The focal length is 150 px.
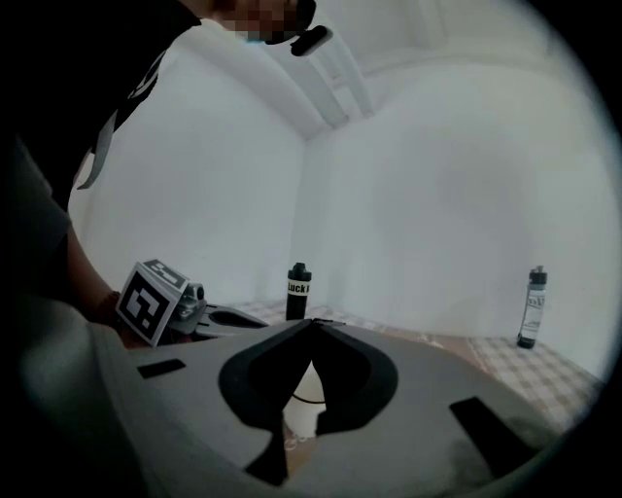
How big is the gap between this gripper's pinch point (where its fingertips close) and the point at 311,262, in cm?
66.6

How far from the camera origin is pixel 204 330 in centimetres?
12.6

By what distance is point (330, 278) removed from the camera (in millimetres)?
691

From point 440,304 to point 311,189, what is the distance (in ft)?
2.805

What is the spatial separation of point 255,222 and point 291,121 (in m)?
0.769

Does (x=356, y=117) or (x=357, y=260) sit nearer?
(x=357, y=260)

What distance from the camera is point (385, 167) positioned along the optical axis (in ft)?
1.973

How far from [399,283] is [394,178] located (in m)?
0.455

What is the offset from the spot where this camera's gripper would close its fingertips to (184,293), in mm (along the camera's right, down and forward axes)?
(-159, 8, 43)

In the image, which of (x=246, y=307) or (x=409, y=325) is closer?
(x=409, y=325)

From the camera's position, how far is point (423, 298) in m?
0.448

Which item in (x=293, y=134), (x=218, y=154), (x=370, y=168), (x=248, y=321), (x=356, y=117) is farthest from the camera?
(x=293, y=134)

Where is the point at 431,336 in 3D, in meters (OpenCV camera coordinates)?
(0.421, 0.317, 0.380)

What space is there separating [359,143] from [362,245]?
58.1 cm

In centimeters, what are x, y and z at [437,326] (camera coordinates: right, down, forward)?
(46.2, 29.4, 39.5)

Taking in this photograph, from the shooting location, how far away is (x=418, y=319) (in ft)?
1.453

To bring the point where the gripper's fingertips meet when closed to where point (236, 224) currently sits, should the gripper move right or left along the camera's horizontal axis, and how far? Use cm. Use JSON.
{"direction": "left", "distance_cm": 33.4}

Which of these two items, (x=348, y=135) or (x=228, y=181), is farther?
(x=348, y=135)

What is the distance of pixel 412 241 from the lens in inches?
19.80

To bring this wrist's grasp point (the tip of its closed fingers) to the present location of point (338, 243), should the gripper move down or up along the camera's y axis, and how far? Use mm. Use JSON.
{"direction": "up", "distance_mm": 65}

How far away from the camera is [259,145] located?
0.685 metres

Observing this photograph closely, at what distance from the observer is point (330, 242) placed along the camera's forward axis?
2.366ft

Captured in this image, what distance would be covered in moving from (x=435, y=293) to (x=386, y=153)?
2.167ft

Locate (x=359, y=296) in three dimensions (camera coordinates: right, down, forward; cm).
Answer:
(20.6, 21.6, 59.6)

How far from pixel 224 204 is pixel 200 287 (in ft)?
1.702

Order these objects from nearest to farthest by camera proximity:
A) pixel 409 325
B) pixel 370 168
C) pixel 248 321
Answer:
pixel 248 321, pixel 409 325, pixel 370 168

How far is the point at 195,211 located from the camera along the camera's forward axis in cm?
48.2
